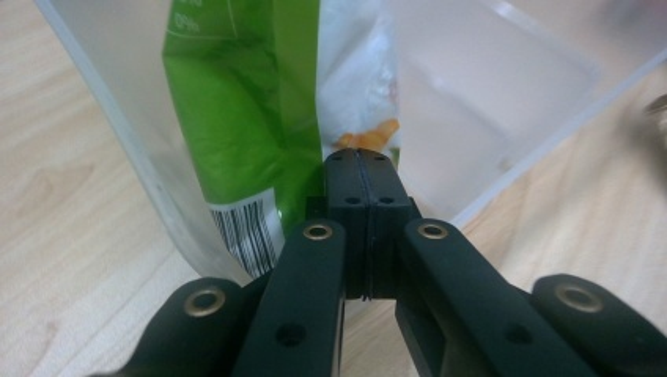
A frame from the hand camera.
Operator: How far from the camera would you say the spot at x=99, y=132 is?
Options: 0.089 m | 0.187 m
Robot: 0.187 m
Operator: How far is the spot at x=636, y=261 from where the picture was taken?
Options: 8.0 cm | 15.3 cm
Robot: 15.3 cm
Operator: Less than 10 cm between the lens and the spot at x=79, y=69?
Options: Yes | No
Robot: No
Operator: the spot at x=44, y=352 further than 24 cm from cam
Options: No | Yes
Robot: No
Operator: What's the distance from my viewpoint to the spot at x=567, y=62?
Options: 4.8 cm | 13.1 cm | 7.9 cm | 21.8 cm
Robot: 21.8 cm
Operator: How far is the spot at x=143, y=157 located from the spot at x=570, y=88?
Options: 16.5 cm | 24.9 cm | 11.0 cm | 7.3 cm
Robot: 24.9 cm
